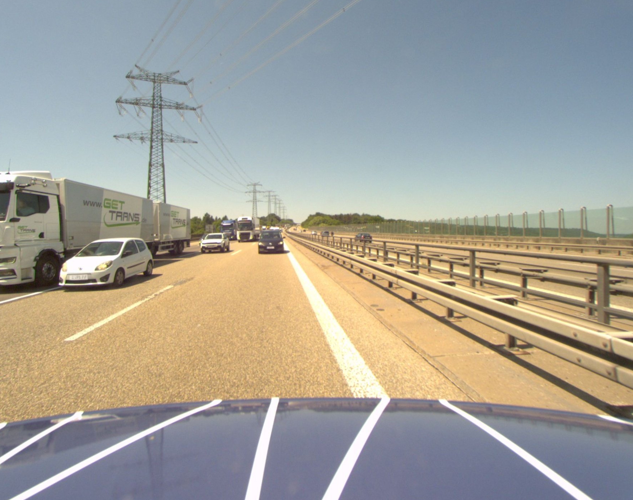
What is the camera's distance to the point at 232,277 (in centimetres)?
1162

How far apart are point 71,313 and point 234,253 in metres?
17.7

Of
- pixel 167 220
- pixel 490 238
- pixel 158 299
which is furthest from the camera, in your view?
pixel 490 238

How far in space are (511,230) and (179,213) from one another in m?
33.0

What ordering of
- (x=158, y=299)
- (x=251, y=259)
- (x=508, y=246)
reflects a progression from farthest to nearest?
(x=508, y=246), (x=251, y=259), (x=158, y=299)

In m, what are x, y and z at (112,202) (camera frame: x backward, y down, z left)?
(-13.47, -2.10, 9.18)

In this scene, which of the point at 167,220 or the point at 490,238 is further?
the point at 490,238

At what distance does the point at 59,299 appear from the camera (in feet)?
26.8

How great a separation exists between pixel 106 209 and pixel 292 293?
973 centimetres

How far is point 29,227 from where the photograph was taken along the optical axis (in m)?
8.75

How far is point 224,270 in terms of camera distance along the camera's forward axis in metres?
13.5

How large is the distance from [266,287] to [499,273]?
5.91 meters

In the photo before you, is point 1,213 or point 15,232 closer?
point 15,232

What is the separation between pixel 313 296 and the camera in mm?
8495

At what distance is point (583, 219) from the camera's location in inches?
1130

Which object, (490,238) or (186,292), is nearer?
(186,292)

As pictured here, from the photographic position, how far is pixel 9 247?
26.5ft

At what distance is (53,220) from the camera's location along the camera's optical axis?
9.79 metres

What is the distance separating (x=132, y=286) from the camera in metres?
9.99

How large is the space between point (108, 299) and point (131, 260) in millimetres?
2190

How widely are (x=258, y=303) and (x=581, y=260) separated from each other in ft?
79.1

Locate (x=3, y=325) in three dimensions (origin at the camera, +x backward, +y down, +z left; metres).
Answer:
(-5.75, 1.49, 6.19)

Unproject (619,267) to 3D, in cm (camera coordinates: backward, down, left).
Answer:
(-1859, 80, -1491)
